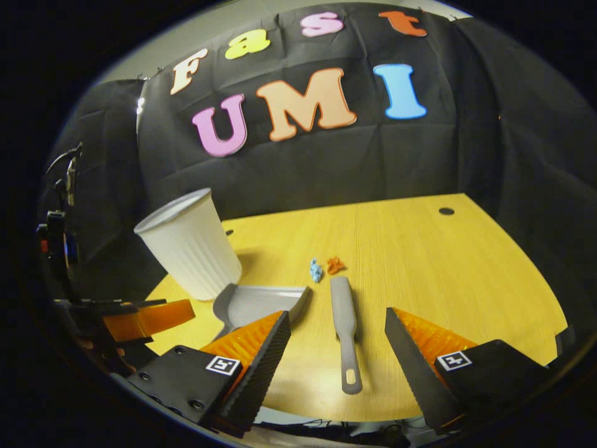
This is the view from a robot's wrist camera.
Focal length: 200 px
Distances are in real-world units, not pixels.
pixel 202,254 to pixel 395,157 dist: 61.1 cm
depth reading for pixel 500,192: 50.2 cm
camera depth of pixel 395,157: 56.9 cm
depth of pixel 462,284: 24.9 cm
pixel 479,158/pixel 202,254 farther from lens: pixel 479,158
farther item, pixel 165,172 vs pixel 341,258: pixel 165,172
